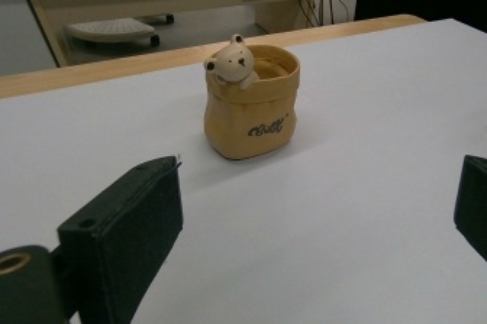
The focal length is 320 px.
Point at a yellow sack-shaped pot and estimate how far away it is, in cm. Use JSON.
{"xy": [251, 104], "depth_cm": 24.5}
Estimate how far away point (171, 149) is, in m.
0.285
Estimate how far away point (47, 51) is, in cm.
117.6
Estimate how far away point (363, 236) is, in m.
0.230
